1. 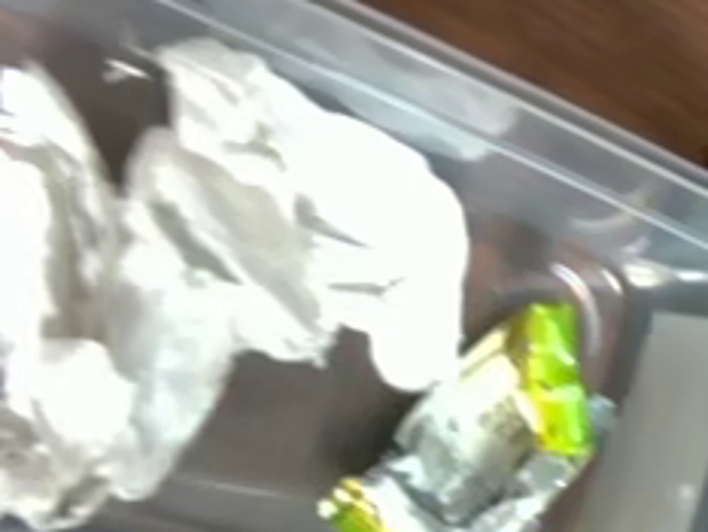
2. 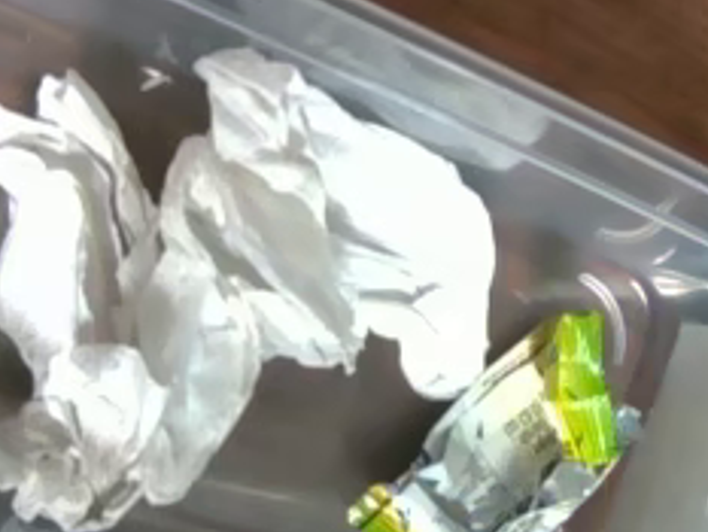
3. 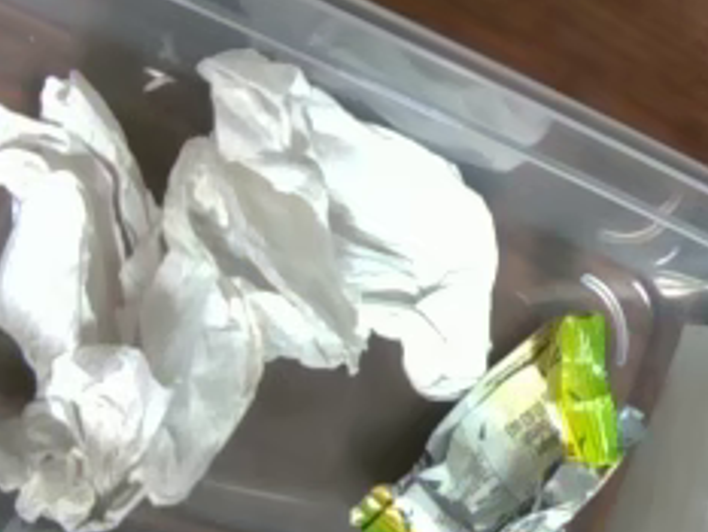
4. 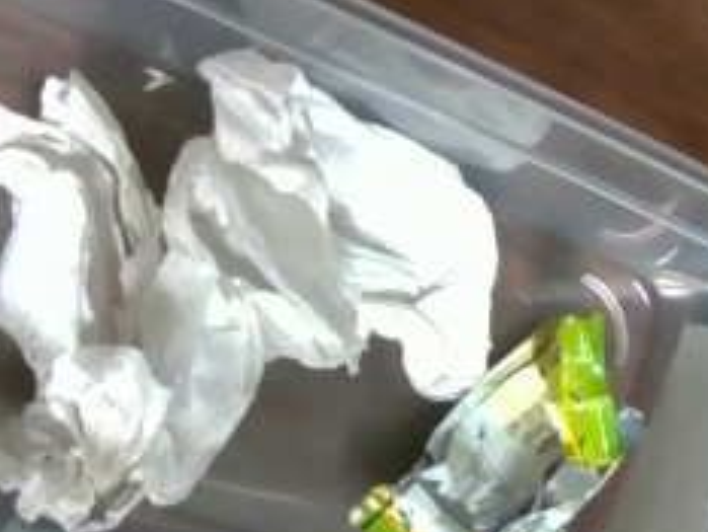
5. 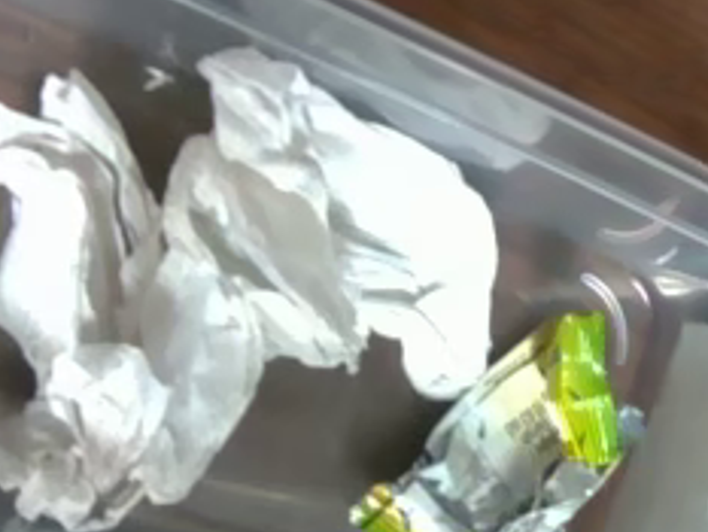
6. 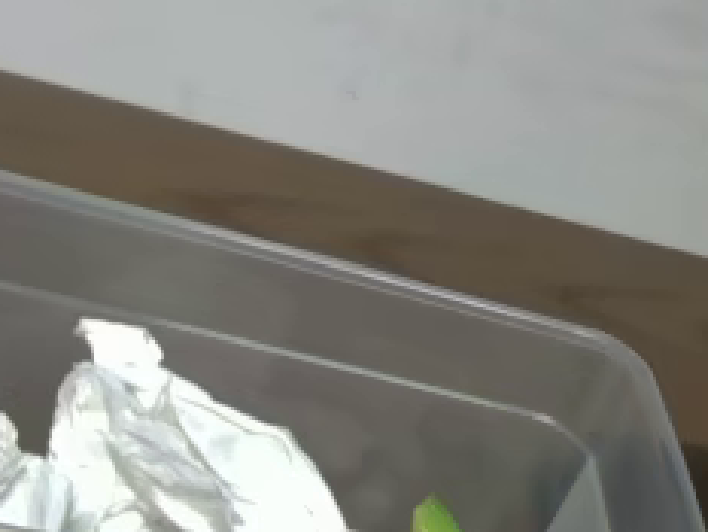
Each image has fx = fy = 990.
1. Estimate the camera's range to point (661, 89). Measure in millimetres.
585 millimeters
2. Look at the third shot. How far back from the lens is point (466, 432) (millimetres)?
283 millimeters
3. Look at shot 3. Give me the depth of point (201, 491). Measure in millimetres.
278 millimeters
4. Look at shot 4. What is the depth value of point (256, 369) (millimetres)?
245 millimeters
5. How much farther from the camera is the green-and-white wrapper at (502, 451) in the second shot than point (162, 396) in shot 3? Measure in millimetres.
70 millimeters
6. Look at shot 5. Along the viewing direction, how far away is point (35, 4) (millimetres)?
276 millimeters
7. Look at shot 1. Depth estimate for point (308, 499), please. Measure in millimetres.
285 millimeters
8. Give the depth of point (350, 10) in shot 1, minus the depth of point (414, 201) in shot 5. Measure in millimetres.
-62 millimeters
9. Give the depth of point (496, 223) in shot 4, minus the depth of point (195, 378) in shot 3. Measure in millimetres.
59 millimeters
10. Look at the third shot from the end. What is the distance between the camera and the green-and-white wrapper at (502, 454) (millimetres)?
288 millimeters
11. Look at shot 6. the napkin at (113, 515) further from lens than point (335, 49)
no
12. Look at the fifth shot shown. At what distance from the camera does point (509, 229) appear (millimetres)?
295 millimeters
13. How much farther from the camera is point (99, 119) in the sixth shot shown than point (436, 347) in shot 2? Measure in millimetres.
303 millimeters
